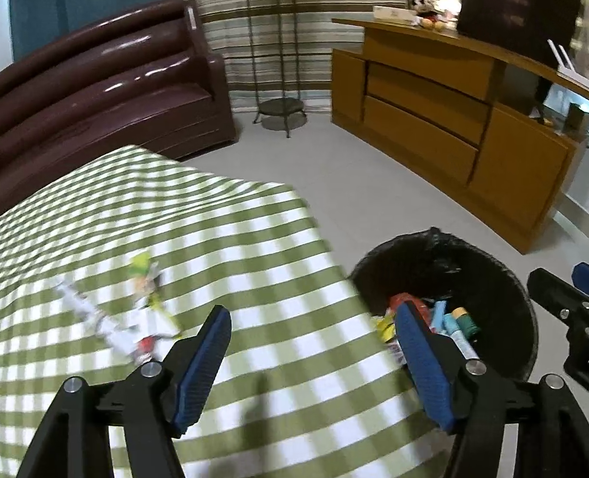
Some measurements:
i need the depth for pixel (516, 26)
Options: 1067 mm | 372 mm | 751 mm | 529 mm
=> 751 mm
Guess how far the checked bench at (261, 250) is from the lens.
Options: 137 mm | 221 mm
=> 221 mm
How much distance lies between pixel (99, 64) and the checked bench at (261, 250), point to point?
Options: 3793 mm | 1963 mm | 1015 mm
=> 1963 mm
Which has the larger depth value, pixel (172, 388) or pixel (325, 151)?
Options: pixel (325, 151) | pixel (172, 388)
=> pixel (325, 151)
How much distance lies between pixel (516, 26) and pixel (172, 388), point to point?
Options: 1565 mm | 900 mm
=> 1565 mm
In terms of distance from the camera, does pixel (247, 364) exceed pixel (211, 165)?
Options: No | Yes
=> No
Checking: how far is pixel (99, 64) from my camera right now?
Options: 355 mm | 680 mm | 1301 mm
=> 1301 mm
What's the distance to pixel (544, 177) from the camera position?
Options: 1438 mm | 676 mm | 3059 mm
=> 676 mm
